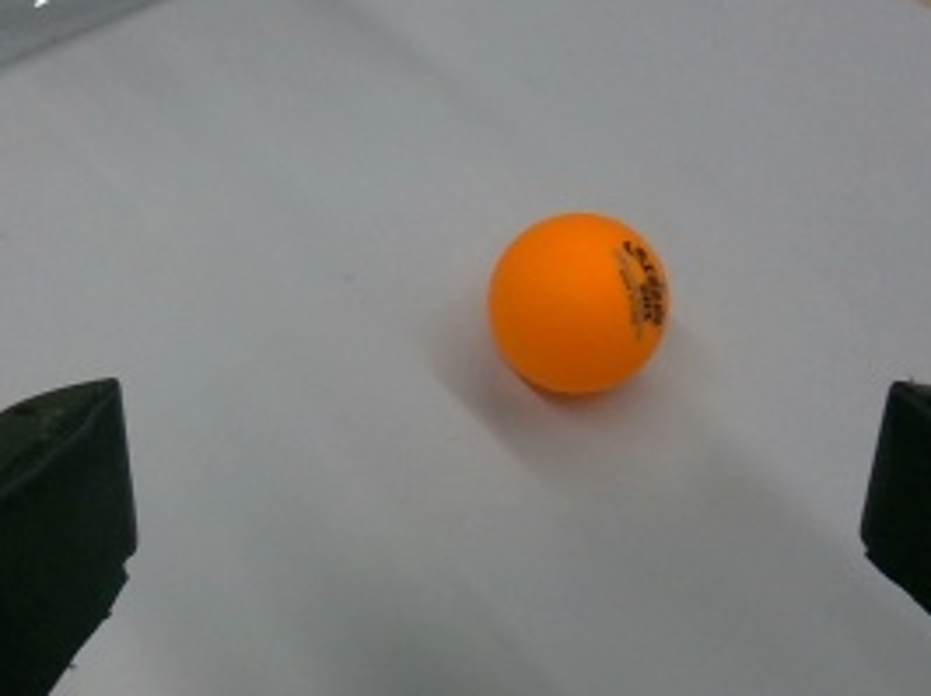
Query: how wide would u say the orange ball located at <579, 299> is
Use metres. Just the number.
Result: 0.037
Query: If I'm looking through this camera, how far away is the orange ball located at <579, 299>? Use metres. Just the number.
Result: 0.153
